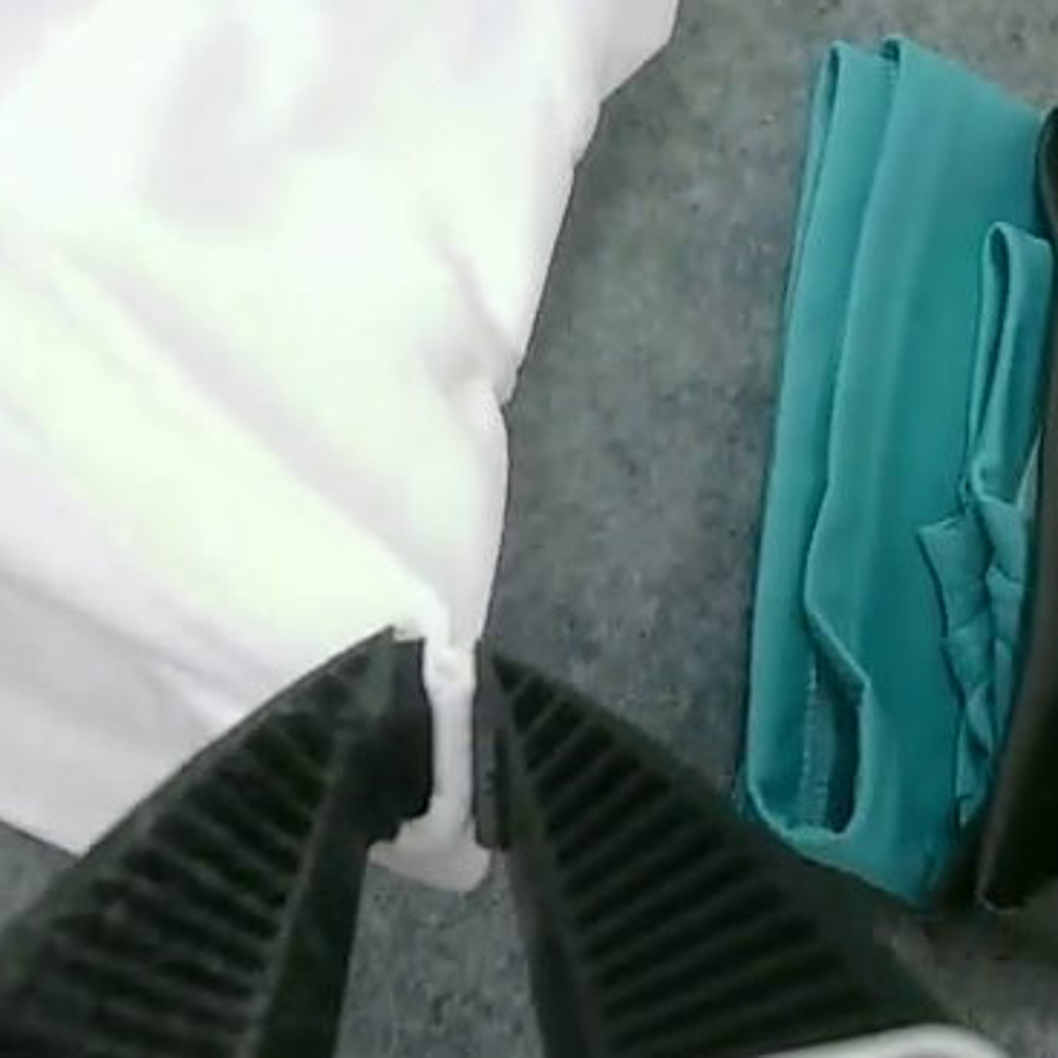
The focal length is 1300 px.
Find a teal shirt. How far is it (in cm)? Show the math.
Position in the image: (898, 436)
Edges: (864, 878), (946, 57)
Span in pixels = √((946 - 864)² + (878 - 57)²) = 825 px
Actual span ≈ 14.6 cm
Distance = focal length · actual span / span in pixels = 1300 · 14.6 / 825 = 23.0 cm
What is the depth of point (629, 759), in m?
0.112
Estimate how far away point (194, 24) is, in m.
0.184
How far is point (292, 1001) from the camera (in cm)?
8.9
